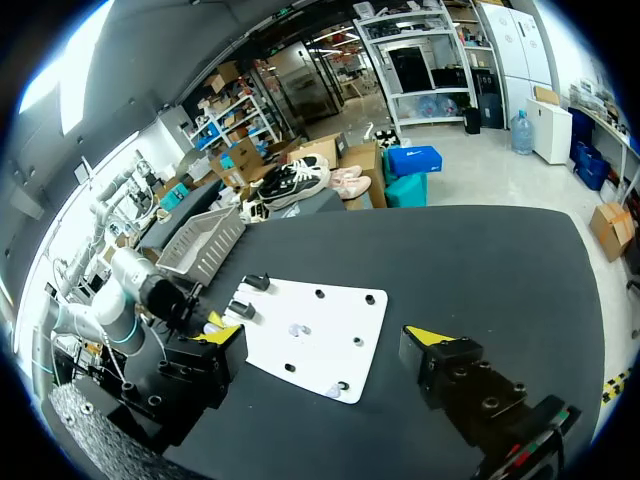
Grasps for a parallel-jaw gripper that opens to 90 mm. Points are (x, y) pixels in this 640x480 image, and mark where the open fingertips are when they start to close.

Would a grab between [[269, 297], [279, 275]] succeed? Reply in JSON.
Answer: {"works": false, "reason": "slips"}

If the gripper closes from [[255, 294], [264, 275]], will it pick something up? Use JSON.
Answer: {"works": true}

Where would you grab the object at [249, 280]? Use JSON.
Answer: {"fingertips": [[252, 299], [272, 272]]}

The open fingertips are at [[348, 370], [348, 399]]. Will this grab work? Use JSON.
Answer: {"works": true}

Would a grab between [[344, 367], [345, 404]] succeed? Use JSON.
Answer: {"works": true}

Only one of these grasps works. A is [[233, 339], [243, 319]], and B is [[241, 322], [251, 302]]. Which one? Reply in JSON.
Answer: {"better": "B", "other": "misses"}

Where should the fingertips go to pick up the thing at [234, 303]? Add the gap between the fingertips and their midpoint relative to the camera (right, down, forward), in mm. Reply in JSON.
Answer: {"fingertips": [[241, 329], [250, 296]], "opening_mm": 68, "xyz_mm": [-140, 110, 350]}

